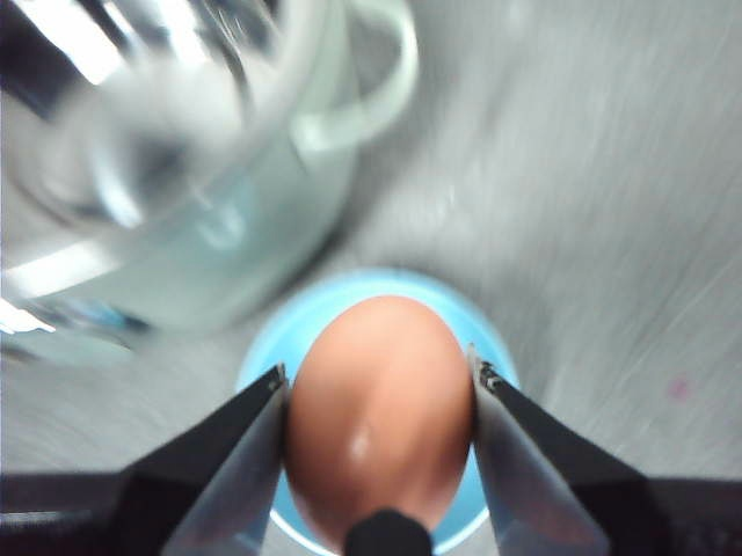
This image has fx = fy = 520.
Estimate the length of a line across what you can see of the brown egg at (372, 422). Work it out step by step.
Actual size ≈ 4.0 cm
Endpoints: (288, 422), (471, 422)
Size in the image = 471 − 288 = 183 px
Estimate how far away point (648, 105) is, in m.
0.308
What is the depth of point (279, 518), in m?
0.212
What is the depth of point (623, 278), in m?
0.286
